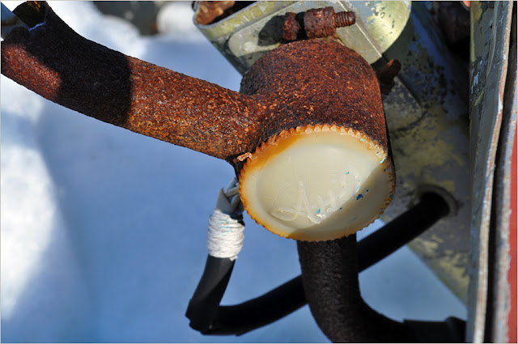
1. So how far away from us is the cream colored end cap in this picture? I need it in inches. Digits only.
18.9
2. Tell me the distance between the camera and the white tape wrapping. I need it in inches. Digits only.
22.4
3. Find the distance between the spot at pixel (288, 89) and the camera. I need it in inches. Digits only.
19.7
